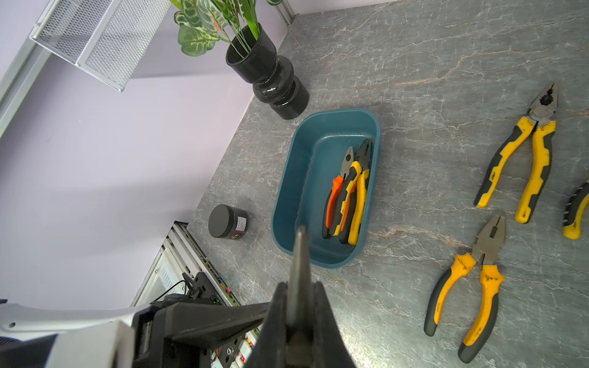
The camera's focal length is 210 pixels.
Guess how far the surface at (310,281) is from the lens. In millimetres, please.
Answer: 74 mm
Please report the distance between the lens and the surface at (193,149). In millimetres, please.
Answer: 620 mm
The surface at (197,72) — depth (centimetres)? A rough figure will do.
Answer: 57 cm
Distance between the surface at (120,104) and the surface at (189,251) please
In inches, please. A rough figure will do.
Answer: 15 in
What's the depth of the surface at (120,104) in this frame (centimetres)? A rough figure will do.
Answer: 48 cm
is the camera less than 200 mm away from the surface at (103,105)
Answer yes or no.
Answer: no
